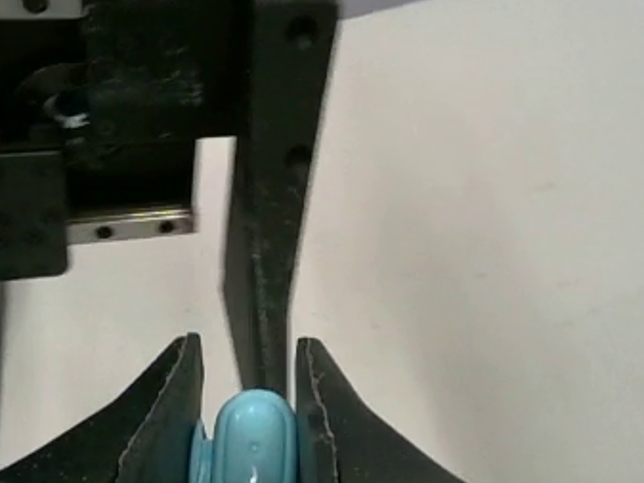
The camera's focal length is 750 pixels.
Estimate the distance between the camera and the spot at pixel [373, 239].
Approximately 55 cm.
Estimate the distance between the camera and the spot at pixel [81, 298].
Approximately 55 cm.
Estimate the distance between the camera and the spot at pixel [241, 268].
Approximately 20 cm.
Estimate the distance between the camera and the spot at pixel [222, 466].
Approximately 12 cm.
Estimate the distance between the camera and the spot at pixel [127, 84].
Approximately 19 cm.
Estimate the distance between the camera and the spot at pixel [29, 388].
Approximately 51 cm.
